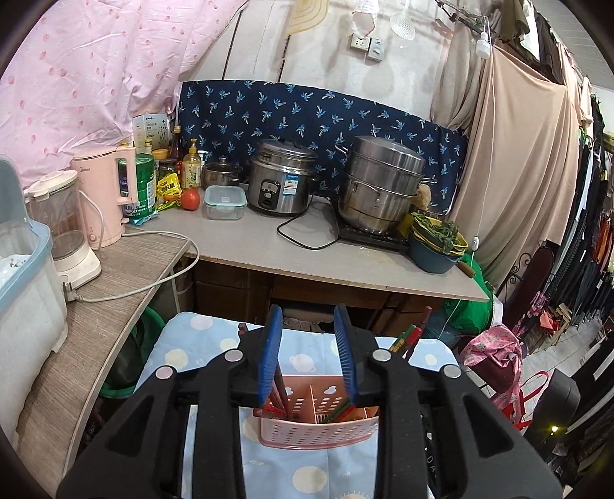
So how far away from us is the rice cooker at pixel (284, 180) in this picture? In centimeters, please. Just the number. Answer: 79.5
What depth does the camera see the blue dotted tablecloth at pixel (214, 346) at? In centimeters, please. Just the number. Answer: 40.5
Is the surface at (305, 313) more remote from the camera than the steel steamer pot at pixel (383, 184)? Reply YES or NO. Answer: YES.
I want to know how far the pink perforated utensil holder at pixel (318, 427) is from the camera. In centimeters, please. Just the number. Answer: 20.0
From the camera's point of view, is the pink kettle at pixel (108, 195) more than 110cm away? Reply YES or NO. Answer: NO.
